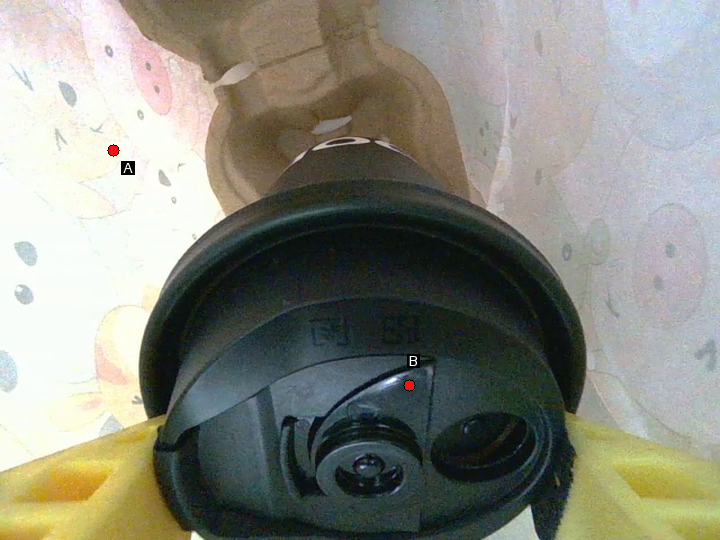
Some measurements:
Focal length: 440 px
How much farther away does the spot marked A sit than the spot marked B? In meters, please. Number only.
0.155

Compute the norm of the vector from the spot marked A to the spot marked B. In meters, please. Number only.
0.218

